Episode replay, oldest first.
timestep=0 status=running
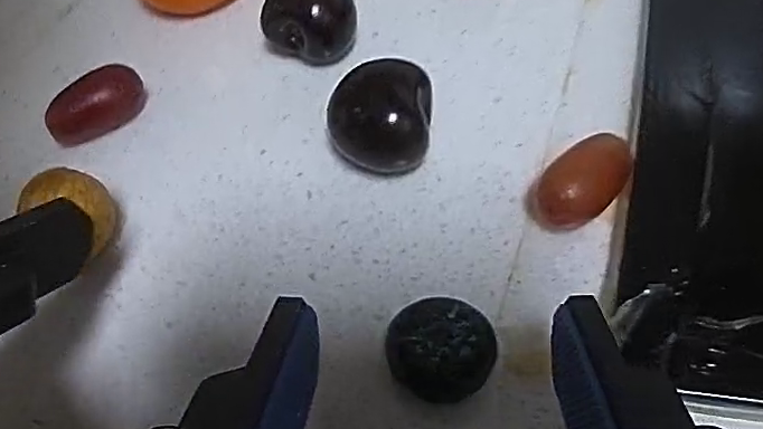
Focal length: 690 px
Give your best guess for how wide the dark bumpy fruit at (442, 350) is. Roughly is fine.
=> 1 inch
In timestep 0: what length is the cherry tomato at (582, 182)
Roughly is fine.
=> 1 inch
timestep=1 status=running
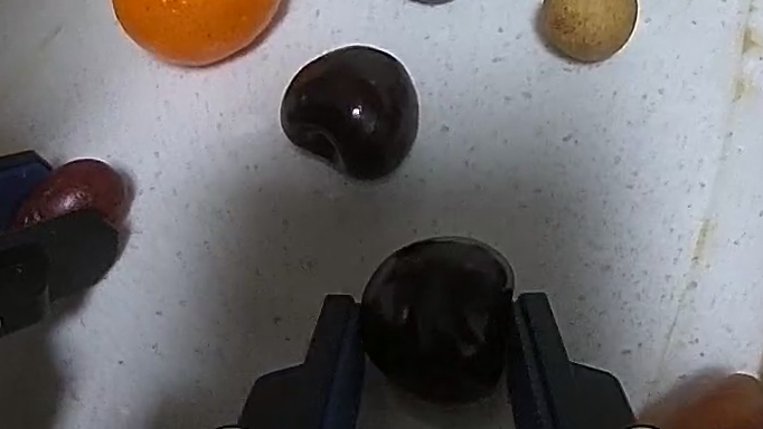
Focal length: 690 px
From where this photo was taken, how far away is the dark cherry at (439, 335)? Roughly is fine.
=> 4 inches
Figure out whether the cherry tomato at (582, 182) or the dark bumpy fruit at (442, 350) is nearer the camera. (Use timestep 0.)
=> The dark bumpy fruit
